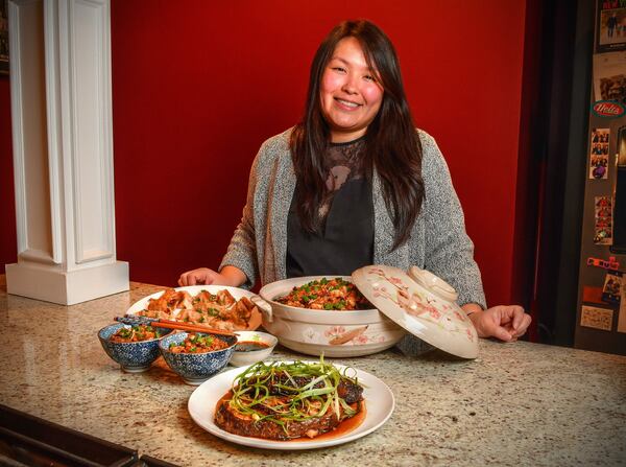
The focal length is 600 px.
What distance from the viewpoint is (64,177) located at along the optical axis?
1810 millimetres

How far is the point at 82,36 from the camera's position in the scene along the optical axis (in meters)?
1.85

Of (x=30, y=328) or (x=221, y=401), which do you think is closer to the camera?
(x=221, y=401)

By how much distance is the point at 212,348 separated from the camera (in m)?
1.08

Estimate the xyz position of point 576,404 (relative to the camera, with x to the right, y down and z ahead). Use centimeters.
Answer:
(46, 30, 104)

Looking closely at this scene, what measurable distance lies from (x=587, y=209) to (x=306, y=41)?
1.42 m

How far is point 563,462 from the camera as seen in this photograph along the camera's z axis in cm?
84

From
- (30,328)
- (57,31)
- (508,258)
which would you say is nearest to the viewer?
(30,328)

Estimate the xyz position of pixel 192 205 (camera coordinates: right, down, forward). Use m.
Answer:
(-0.62, -0.14, 3.05)

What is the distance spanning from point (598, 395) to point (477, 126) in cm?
145

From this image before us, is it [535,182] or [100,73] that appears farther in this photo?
[535,182]

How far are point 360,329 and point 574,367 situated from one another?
1.52ft

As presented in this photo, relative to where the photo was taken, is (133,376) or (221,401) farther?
(133,376)

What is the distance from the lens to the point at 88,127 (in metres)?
1.87

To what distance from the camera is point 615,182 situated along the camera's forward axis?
2.50 meters

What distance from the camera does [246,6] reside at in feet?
9.00

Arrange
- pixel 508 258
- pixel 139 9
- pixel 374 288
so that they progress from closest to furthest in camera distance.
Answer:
1. pixel 374 288
2. pixel 508 258
3. pixel 139 9

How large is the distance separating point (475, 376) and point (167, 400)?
23.2 inches

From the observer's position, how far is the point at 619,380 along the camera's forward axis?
3.81 ft

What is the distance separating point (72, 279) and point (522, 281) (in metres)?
1.90

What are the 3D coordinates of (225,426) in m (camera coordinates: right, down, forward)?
(-0.13, 0.28, 0.87)

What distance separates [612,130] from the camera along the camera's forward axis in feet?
8.14

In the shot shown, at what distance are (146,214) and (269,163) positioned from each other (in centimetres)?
152
